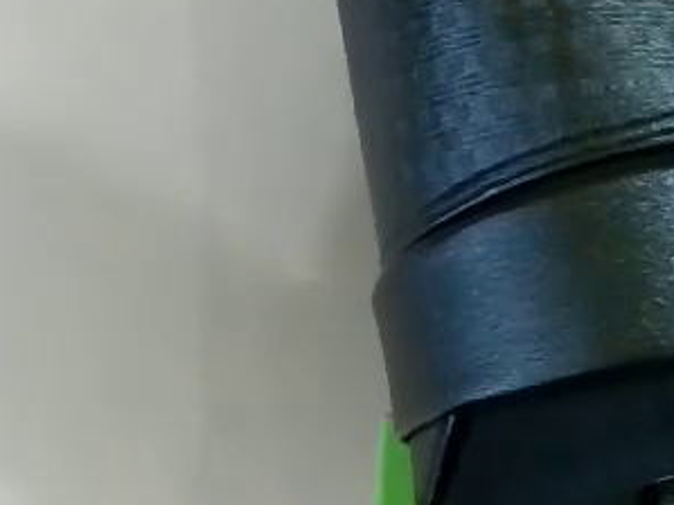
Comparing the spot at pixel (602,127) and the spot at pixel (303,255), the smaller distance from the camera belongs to the spot at pixel (602,127).
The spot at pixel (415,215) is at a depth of 10.8 cm.
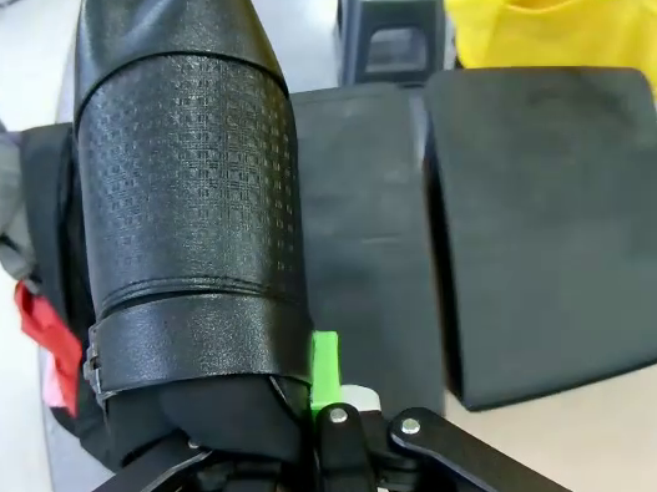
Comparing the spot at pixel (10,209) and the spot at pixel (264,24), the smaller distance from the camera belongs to the spot at pixel (10,209).
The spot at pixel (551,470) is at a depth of 35.7 cm.
